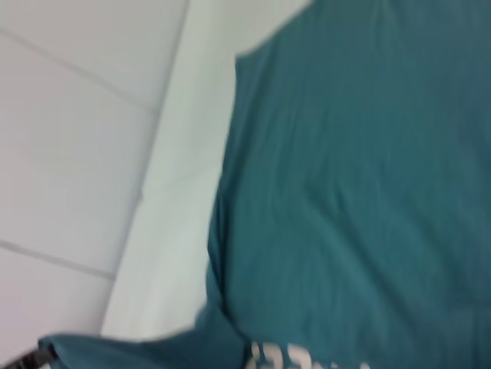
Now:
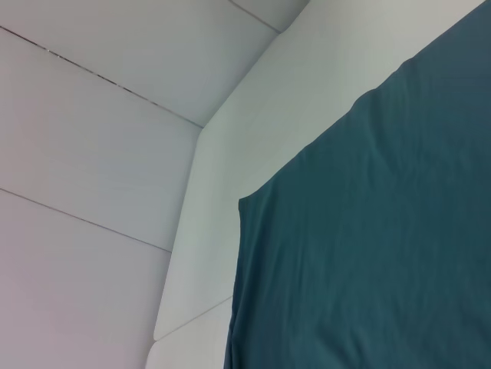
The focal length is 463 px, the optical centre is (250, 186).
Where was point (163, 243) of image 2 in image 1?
[155, 102]
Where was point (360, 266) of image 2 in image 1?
[352, 128]
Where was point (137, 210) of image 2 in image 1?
[129, 64]
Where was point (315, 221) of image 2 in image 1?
[313, 84]
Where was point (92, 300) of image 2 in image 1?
[83, 150]
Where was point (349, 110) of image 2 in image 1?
out of view
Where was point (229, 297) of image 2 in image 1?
[220, 156]
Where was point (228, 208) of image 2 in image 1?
[223, 69]
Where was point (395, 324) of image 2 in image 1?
[379, 181]
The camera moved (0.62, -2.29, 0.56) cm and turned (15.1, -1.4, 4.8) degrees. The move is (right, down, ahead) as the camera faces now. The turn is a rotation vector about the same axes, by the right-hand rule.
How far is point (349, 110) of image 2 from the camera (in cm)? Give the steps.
Match in image 1: out of view, so can't triangulate
Depth ≈ 62.7 cm
